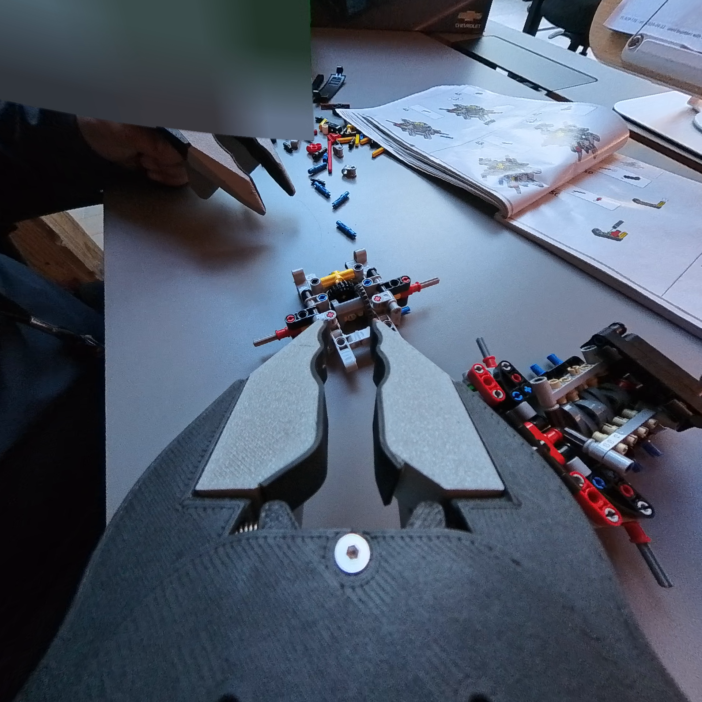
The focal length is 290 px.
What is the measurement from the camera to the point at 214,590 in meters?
0.045

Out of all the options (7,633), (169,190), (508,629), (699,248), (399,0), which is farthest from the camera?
(399,0)

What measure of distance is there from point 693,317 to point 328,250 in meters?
0.270

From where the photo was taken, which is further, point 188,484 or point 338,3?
point 338,3

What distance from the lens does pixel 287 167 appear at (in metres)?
0.326

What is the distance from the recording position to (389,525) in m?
0.147

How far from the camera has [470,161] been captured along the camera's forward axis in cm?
30.5

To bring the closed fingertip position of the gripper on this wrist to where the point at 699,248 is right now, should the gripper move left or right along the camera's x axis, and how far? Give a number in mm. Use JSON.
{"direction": "right", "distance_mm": 287}

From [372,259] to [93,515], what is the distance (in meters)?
0.295

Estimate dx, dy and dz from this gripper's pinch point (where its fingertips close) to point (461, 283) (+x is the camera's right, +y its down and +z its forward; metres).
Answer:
(0.087, -0.039, 0.079)

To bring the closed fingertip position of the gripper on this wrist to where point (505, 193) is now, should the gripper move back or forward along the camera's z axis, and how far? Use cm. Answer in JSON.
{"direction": "forward", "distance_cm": 11.3}

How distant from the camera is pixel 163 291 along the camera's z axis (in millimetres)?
231

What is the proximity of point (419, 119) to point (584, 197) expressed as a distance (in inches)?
8.75

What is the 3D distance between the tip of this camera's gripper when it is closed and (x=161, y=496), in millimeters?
109

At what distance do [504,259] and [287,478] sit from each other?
0.828ft

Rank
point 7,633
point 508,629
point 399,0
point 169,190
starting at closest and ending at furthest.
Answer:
1. point 508,629
2. point 7,633
3. point 169,190
4. point 399,0

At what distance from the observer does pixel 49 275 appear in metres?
0.873

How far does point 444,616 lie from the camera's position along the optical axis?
4.3 centimetres

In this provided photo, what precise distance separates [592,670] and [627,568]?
14.9 cm

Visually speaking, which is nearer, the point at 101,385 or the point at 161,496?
the point at 161,496

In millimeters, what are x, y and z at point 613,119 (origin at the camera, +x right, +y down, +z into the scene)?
(272, -239, 305)

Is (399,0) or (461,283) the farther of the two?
(399,0)

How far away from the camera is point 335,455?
0.539 ft

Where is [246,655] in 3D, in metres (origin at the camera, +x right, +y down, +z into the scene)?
(-0.014, 0.041, 0.039)

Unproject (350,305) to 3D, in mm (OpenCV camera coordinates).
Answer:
(0, -29, 191)

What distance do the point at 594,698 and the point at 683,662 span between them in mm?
158

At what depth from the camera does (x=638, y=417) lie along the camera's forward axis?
0.460 feet
